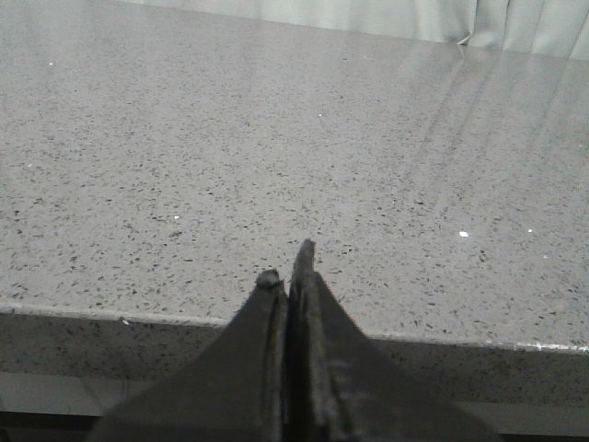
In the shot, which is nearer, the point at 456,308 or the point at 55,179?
the point at 456,308

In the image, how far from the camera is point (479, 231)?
0.864 feet

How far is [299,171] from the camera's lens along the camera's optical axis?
30.0 centimetres

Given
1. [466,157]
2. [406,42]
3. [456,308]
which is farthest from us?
[406,42]

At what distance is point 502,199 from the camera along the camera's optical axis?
11.87 inches

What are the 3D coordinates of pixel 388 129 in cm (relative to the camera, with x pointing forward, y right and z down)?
(38.7, 8.0, -6.1)

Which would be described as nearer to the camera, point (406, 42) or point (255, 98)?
point (255, 98)

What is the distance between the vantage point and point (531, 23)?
736 millimetres

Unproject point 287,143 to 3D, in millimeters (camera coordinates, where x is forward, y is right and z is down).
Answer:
(338, -6, -43)

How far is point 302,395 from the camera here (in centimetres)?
8.4

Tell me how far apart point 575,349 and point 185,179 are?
0.217 meters

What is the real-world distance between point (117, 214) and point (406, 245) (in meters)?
0.153

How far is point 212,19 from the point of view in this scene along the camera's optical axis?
67.8 cm

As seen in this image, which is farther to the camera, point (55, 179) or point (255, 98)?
point (255, 98)

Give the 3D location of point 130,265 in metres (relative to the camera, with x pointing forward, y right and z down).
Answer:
(0.203, -0.074, 0.029)

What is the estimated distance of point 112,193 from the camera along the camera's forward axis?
0.824 feet

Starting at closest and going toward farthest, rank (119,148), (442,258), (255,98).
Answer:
(442,258) → (119,148) → (255,98)

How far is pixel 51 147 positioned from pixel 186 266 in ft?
0.482

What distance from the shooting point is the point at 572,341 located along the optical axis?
19.7 cm

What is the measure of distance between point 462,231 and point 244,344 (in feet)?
0.700

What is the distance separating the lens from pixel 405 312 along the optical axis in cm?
19.9

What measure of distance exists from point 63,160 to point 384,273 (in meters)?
0.201

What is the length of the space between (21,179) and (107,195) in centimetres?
5.0
